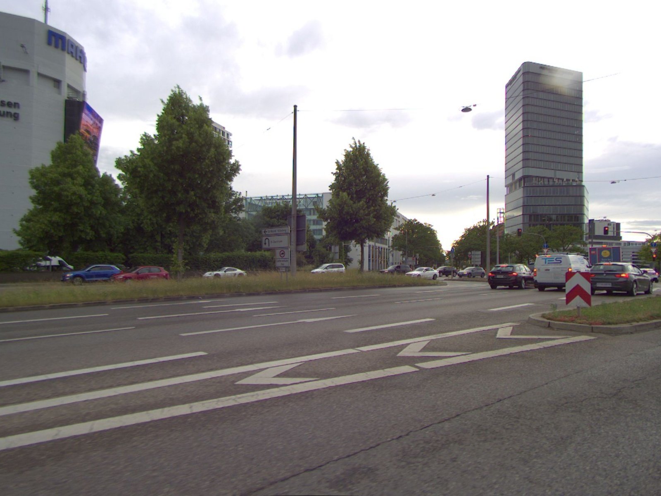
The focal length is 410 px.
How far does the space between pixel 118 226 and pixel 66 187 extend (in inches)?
221

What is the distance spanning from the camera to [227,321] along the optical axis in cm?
907

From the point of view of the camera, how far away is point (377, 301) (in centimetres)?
1349

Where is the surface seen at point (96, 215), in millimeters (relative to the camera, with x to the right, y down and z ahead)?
(-22018, -2939, 37398)

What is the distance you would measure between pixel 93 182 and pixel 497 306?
36407mm

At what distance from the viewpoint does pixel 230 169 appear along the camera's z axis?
21066mm

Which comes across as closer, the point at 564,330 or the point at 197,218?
the point at 564,330

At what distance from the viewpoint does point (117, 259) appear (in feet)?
123

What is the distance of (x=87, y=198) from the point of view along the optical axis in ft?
124

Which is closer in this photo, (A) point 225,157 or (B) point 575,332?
(B) point 575,332

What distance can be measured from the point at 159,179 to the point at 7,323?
425 inches

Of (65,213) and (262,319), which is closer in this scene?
(262,319)

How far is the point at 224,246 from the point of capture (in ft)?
167

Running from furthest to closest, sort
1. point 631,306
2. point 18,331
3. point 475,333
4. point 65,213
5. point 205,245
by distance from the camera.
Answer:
point 205,245 > point 65,213 > point 631,306 > point 18,331 > point 475,333

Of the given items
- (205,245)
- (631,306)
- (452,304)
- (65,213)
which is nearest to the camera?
(631,306)

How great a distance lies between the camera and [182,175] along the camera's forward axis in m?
19.6

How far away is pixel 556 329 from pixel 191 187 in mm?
16781

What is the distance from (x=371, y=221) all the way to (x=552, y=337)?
22172mm

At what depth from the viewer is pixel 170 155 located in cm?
2006

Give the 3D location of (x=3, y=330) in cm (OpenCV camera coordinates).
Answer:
(-689, 168, 829)

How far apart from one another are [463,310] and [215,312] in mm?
6614

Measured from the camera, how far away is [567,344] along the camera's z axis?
6705 mm

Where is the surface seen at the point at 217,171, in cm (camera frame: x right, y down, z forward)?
(-564, -365, 2002)
